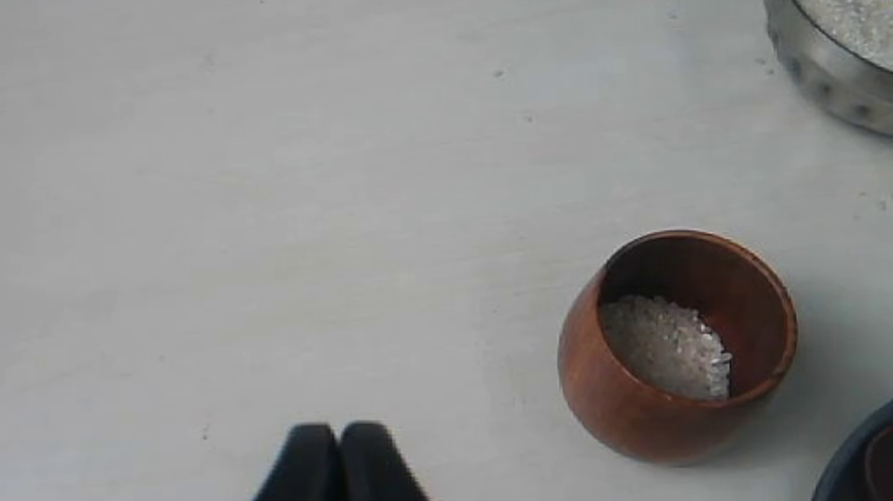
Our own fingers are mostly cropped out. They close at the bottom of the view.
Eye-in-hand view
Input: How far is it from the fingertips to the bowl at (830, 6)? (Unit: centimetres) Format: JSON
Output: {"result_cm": 37.3}
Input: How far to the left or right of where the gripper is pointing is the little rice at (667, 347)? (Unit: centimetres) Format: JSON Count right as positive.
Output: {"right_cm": 13.4}
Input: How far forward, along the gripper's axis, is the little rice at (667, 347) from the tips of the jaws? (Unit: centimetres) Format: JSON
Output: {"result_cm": 21.3}
